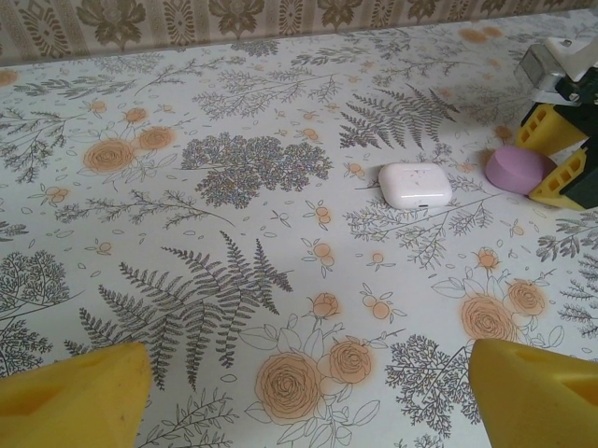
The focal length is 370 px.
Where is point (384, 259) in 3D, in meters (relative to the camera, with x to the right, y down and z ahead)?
(0.063, 0.026, 0.279)

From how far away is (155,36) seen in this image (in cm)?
43.6

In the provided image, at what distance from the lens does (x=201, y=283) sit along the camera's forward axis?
0.251m

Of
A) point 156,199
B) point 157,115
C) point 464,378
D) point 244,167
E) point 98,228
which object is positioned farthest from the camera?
point 157,115

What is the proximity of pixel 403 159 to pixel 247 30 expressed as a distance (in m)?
0.283

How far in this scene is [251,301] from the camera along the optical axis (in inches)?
9.73

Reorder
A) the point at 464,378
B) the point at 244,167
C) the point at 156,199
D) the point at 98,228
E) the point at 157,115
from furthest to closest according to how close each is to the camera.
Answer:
1. the point at 157,115
2. the point at 244,167
3. the point at 156,199
4. the point at 98,228
5. the point at 464,378

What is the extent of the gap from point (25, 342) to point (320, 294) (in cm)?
18.5

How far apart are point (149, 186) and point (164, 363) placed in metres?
0.145

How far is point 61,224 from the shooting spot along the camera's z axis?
10.47 inches

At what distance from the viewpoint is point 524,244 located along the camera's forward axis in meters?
0.302

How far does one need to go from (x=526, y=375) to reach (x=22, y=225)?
1.030 ft

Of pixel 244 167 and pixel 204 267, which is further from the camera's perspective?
pixel 244 167

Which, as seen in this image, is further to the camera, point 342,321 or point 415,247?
point 415,247

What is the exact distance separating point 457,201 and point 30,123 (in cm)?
38.7

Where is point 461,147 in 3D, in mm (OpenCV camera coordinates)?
(161, -79, 367)

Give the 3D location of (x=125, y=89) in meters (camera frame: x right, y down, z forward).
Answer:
(-0.178, -0.137, 0.363)

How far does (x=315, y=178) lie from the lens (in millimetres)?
320

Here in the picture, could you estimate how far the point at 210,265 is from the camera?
0.852ft

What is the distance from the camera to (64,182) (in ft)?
0.946

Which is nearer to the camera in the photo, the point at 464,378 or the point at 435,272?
the point at 464,378

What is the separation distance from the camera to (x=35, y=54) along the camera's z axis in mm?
405

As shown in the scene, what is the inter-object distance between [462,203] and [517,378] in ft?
0.886
